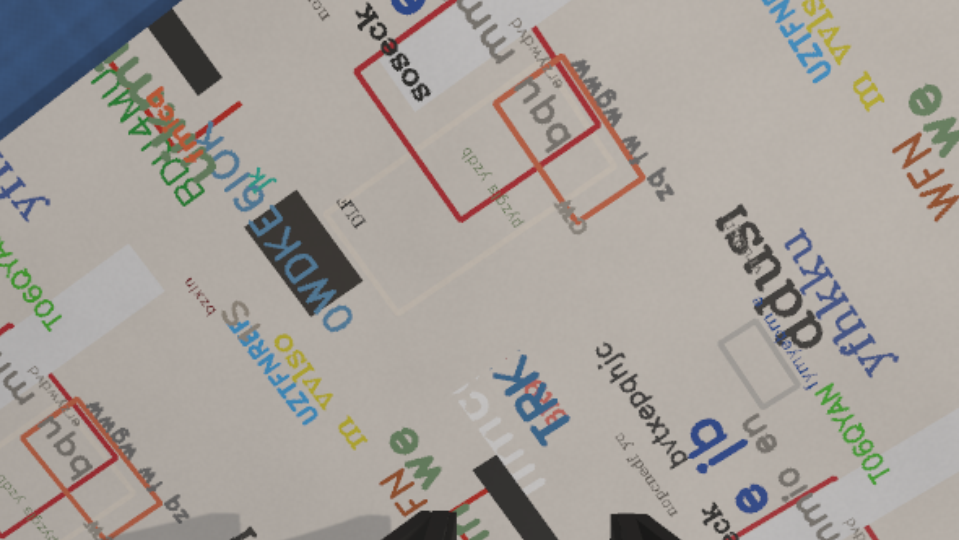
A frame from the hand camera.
Q: What move in the gripper's own frame would carry the fingertips to the book? Answer in inches. Format: JSON Positive means right and down and forward.
A: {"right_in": -0.1, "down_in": -1.1, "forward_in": 1.2}
Q: What move in the gripper's own frame would carry the fingertips to point (182, 109)? Answer in inches. Format: JSON Positive means right and down and forward.
A: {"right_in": -2.2, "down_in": -2.1, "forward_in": 1.2}
Q: What move in the gripper's own frame would carry the fingertips to point (915, 417)? Answer in inches. Format: JSON Positive means right and down and forward.
A: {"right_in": 2.4, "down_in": -0.2, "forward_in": 1.2}
Q: What move in the gripper's own frame would carry the fingertips to point (228, 85)? Answer in inches. Format: JSON Positive means right and down and forward.
A: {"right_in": -1.9, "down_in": -2.2, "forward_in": 1.2}
